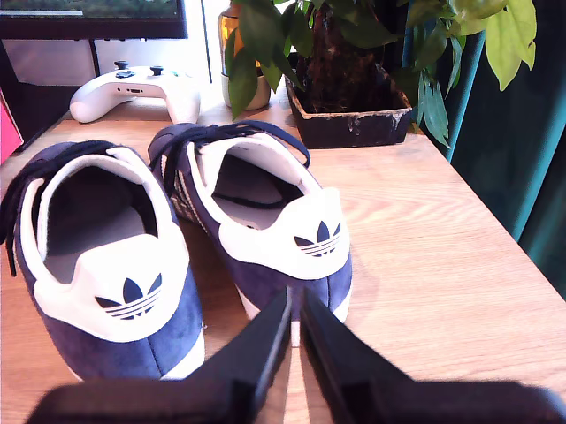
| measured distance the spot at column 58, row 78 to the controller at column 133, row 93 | 16.0 centimetres |
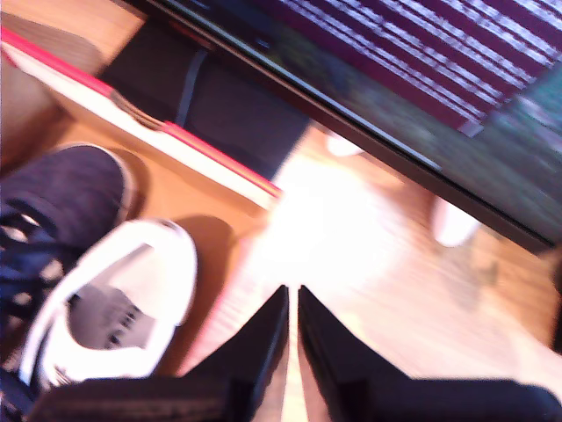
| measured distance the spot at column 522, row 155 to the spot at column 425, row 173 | 5.7 centimetres |
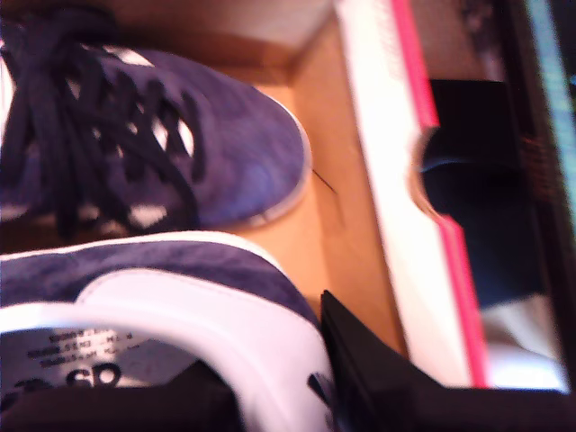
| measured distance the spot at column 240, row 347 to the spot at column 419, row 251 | 13.4 centimetres |
